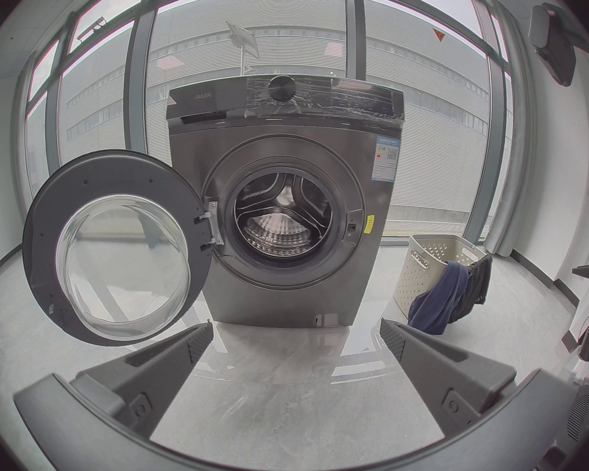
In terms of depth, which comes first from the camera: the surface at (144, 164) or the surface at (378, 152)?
the surface at (144, 164)
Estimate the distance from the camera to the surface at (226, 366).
around 515 mm
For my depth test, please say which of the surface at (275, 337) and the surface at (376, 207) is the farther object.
the surface at (275, 337)
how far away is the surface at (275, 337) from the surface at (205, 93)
around 825 mm
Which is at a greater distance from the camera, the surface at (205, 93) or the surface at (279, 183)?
the surface at (279, 183)
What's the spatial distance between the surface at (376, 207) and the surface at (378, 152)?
around 144 mm
